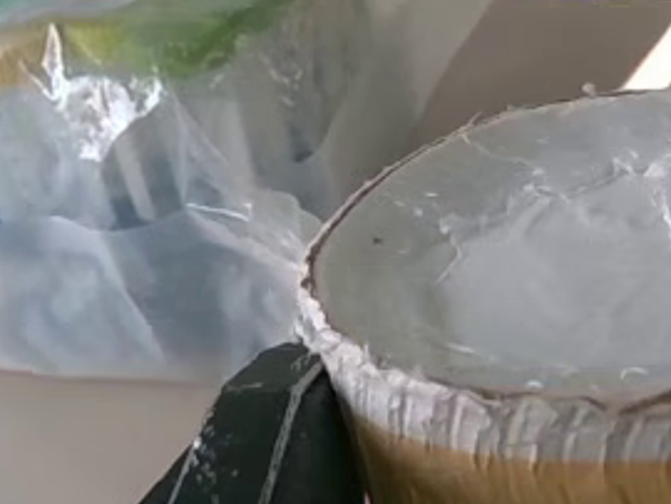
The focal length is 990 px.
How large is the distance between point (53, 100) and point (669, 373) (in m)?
0.281

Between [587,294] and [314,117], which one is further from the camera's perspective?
[314,117]

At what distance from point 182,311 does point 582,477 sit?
28.9 cm

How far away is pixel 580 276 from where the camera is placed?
8.3cm

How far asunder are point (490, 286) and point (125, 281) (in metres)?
0.273

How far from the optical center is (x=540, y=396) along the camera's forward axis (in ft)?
0.216

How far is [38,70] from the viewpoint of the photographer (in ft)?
1.052

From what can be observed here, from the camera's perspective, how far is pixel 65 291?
1.168 ft

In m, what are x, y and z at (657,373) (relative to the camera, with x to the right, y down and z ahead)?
(0.022, 0.009, 0.066)

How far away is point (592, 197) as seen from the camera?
9.6cm

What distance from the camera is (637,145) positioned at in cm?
10.1

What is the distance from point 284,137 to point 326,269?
241 mm

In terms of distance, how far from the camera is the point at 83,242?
0.341 meters

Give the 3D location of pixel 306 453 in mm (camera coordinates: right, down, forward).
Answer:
(-2, 16, 78)

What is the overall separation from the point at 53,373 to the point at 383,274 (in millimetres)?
316

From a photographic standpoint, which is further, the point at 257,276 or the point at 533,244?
the point at 257,276

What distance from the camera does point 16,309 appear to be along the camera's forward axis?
0.368 m

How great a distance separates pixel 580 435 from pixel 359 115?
336 millimetres

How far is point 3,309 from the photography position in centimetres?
37.0

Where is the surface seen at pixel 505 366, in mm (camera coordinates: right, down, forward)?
(13, 9, 72)

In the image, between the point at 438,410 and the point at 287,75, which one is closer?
the point at 438,410
